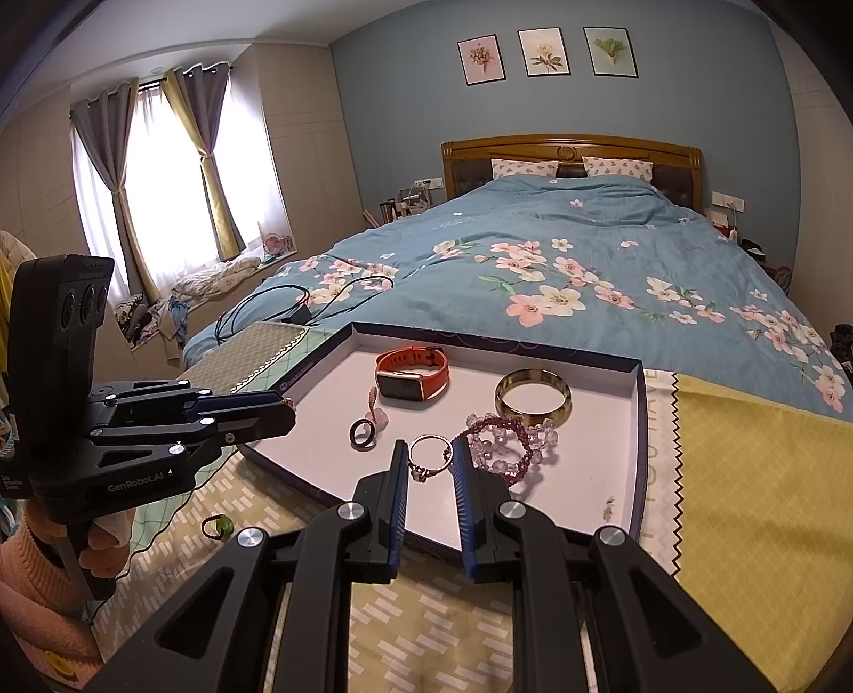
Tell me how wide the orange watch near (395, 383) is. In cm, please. Around 6.1 cm across.
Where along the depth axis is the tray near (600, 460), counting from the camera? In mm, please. Estimated at 194 mm.
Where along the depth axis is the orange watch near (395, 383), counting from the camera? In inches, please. I'd estimate 10.7 in.
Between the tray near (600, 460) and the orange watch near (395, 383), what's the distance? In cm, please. They're about 17.0 cm apart.
